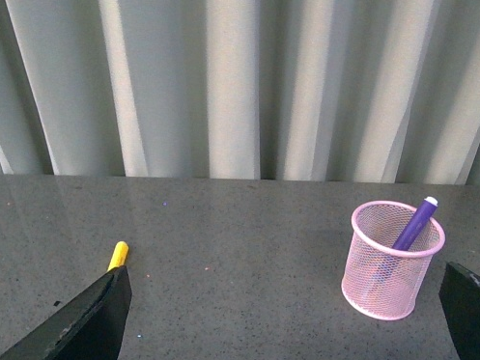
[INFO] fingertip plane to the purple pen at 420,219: 25.0 cm
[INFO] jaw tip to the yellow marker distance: 40.3 cm
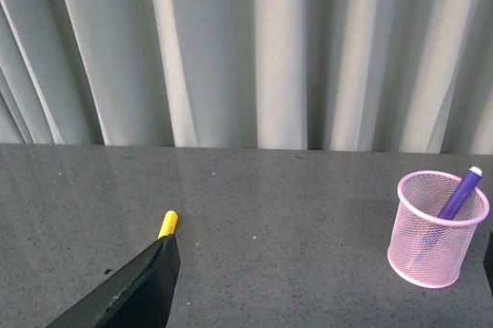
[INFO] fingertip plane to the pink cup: 21.0 cm
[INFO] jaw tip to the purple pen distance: 33.4 cm
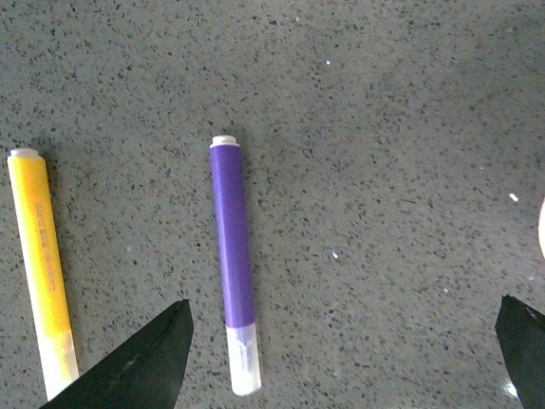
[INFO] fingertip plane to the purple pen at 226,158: 10.5 cm
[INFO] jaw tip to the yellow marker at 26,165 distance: 18.1 cm
